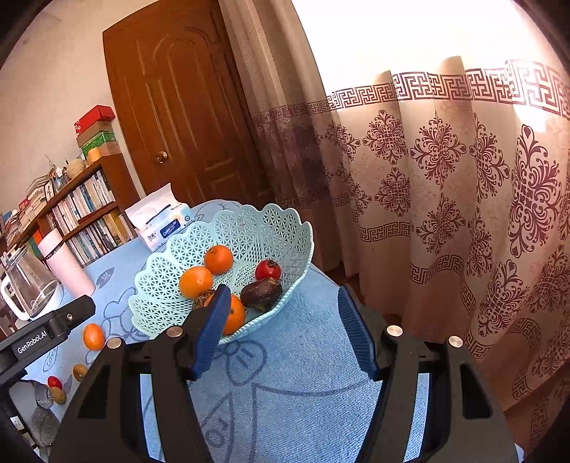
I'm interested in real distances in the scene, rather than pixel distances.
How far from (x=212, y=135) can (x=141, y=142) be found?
459 millimetres

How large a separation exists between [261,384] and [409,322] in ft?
1.850

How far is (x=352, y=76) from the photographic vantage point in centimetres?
42.4

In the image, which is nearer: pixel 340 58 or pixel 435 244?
pixel 435 244

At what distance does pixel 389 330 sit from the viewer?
2.82 inches

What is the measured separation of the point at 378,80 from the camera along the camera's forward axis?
0.409 metres

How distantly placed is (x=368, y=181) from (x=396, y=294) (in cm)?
45.1

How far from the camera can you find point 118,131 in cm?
96.6

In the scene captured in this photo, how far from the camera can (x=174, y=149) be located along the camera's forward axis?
44.01 inches

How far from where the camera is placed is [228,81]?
40.42 inches

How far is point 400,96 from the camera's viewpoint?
27.8 cm

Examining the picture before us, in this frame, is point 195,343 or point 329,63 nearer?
point 195,343

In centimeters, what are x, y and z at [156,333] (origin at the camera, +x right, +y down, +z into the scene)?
(-11.5, 9.1, 16.0)

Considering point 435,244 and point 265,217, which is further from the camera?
point 435,244

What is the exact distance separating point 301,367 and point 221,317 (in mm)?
92

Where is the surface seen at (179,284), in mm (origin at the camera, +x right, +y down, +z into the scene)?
(-123, 60, 236)

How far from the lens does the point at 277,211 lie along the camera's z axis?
27.7cm

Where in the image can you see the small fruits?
(79,372)
